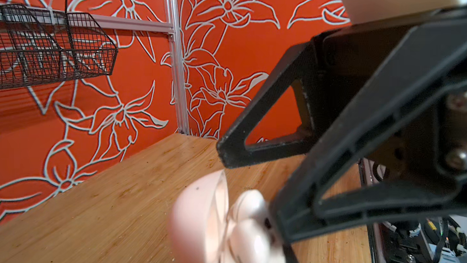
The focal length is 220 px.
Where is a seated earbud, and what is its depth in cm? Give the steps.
Location: (250, 240)
Edge pixels: (230, 248), (270, 245)
Span in the image = √((270 - 230)² + (248 - 245)²) = 40 px
True span ≈ 1.3 cm
Depth = focal length · true span / span in the image = 220 · 1.3 / 40 = 7.2 cm
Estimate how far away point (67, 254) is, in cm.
38.2
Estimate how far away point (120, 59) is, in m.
0.679
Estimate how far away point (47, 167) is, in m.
0.531
